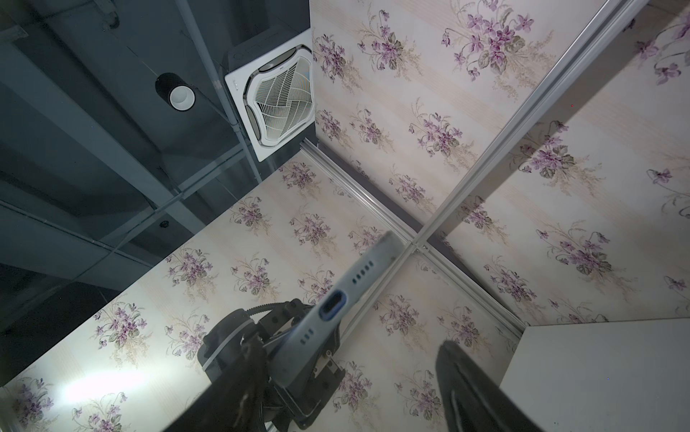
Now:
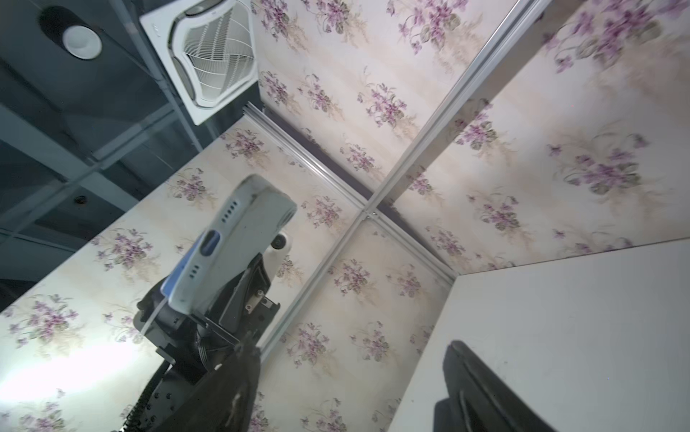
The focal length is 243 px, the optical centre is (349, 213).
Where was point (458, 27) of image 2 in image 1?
[522, 49]
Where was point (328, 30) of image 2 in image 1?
[381, 68]
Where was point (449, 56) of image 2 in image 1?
[512, 79]
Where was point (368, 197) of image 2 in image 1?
[417, 229]
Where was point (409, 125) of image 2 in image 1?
[464, 153]
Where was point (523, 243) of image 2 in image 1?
[619, 292]
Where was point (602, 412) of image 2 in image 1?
out of view
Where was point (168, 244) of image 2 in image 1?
[226, 265]
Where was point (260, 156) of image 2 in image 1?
[311, 187]
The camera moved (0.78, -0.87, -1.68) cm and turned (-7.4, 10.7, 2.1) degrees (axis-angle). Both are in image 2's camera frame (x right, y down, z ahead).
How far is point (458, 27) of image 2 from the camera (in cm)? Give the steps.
In image 1: (522, 49)
Lens distortion: small, but non-square pixels can throw off triangulation
Estimated depth ≈ 40.5 cm
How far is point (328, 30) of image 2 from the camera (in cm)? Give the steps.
In image 1: (381, 68)
Lens distortion: small, but non-square pixels can throw off triangulation
Estimated depth ≈ 56.2 cm
